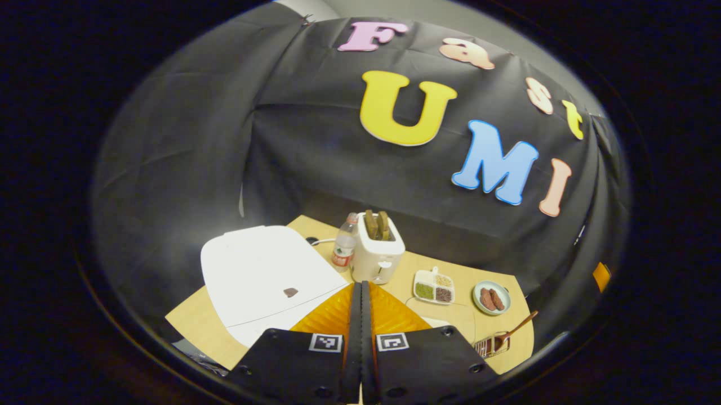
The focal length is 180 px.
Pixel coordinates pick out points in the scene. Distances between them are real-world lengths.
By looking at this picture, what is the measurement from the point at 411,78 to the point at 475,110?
28.6 centimetres

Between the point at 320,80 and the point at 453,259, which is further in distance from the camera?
the point at 453,259

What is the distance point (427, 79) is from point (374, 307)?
79.4 centimetres

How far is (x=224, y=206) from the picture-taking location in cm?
71.9

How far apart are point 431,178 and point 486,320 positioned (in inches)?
26.97

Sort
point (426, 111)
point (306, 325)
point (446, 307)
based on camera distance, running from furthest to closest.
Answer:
point (426, 111) → point (446, 307) → point (306, 325)

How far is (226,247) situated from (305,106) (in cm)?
67.0

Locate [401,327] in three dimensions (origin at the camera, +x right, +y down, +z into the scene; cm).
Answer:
(2.3, 7.7, 7.8)

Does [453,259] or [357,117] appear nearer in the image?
[357,117]

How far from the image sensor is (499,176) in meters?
0.557

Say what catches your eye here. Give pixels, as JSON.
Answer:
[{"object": "clear holder", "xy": [490, 345]}]

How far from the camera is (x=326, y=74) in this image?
0.555 m

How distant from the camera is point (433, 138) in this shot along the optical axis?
59.5 centimetres

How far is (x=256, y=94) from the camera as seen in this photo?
598 mm

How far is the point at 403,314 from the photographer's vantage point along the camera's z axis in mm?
92

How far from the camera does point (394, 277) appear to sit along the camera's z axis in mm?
634

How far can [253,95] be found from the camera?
23.07 inches

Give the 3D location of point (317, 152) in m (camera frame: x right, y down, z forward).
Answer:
(-0.180, -0.255, 0.707)
